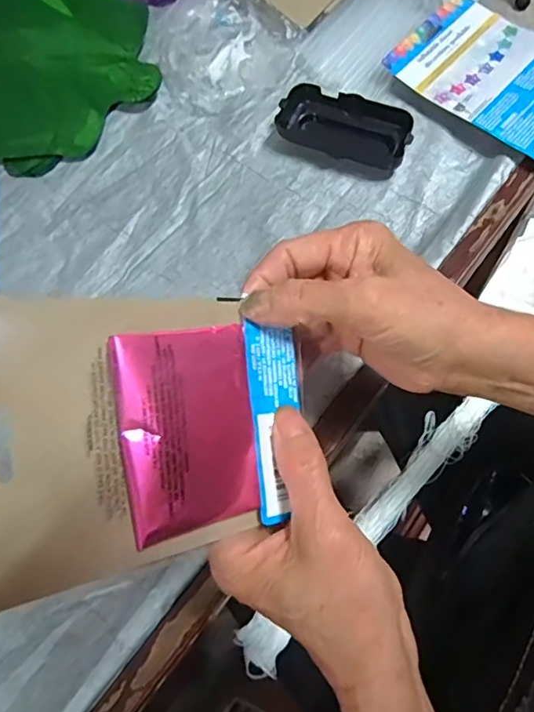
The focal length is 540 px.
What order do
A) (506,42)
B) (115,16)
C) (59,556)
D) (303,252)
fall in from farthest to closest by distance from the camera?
1. (115,16)
2. (506,42)
3. (303,252)
4. (59,556)

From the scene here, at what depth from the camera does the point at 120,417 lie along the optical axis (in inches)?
9.33

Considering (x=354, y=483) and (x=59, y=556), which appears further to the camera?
(x=354, y=483)

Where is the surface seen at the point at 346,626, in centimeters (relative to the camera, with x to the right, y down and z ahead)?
(3.6, 12.1, 24.4)

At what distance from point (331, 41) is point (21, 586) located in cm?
47.3

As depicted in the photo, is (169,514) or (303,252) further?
(303,252)

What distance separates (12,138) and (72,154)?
59 millimetres

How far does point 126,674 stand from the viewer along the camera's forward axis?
0.35m

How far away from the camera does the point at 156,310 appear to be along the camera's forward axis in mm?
258

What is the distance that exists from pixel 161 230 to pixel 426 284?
0.861ft

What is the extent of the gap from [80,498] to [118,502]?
15mm

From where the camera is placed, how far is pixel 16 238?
468mm

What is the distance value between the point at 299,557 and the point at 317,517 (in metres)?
0.02

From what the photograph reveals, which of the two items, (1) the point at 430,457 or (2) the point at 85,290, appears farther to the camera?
(1) the point at 430,457

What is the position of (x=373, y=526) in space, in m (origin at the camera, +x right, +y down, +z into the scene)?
(0.103, 0.161, 0.511)

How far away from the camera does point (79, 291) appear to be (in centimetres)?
44.5

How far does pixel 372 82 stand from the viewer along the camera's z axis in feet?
1.54

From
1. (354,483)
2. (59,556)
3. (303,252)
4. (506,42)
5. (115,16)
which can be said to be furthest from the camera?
(354,483)

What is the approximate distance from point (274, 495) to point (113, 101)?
383 millimetres

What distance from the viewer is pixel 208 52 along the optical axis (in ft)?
1.63

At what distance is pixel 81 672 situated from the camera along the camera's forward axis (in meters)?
0.35

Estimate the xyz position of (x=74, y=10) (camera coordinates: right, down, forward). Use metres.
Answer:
(-0.181, -0.329, 0.520)

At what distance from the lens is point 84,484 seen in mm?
234
